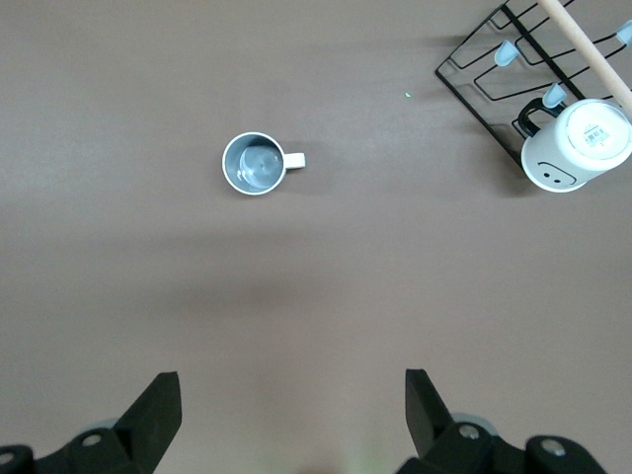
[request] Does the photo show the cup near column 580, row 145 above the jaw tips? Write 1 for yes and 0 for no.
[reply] 1
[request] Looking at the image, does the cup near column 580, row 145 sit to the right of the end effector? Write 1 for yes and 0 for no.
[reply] 1
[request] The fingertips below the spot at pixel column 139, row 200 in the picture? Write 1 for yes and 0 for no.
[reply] 1
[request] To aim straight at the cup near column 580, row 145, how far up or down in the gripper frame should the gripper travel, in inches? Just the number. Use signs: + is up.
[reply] 5.2
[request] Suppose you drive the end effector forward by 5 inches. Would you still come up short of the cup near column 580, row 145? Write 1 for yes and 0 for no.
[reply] 1
